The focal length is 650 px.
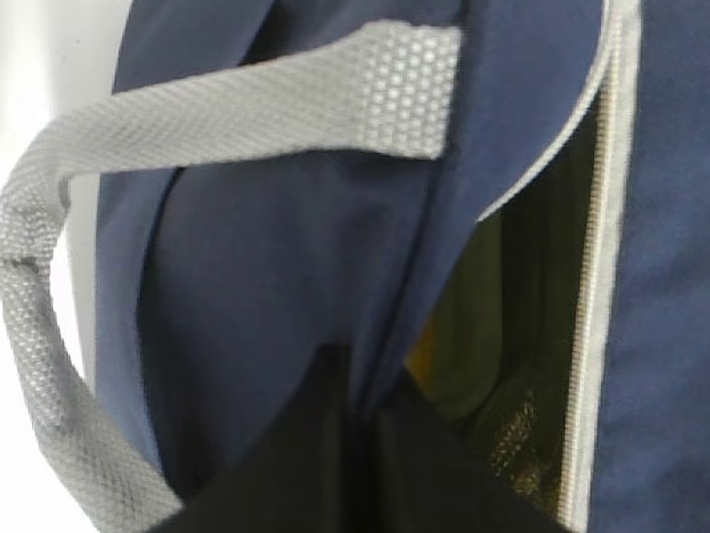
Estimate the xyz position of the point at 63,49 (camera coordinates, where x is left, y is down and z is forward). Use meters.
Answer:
(0.123, -0.092, 0.273)

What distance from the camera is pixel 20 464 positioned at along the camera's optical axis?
29.6 centimetres

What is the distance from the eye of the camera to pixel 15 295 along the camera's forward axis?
11.1cm

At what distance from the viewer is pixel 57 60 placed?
10.77 inches

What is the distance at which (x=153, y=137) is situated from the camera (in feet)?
0.33

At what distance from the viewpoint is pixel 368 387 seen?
99mm

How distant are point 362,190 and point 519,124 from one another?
24 millimetres

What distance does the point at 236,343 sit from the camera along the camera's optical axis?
12.1 cm

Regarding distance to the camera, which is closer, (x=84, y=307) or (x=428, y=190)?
(x=428, y=190)

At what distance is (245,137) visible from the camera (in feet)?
0.32

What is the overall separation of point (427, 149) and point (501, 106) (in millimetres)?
11

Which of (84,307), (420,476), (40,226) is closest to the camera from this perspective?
(420,476)

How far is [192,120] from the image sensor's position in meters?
0.10

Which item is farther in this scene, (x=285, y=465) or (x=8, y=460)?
(x=8, y=460)

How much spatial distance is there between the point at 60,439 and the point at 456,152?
0.272 feet

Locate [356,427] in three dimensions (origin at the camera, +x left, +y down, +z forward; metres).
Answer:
(0.000, 0.023, 0.097)

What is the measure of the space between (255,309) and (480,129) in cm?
5.3
